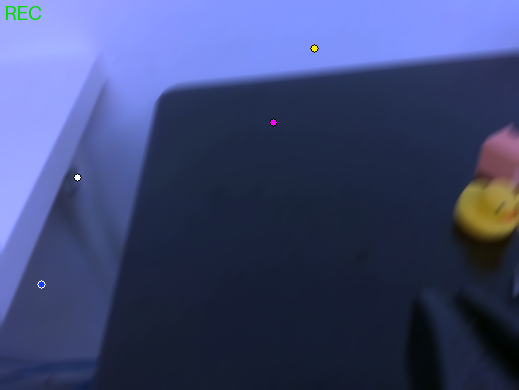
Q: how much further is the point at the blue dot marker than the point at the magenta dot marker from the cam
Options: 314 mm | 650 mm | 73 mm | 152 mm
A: 314 mm
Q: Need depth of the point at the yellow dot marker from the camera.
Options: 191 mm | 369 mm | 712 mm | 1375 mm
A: 712 mm
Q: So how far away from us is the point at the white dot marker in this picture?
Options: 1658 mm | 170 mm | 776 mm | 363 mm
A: 776 mm
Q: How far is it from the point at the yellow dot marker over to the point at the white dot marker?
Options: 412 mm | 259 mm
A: 412 mm
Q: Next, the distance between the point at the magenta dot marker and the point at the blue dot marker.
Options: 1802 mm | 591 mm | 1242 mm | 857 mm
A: 591 mm
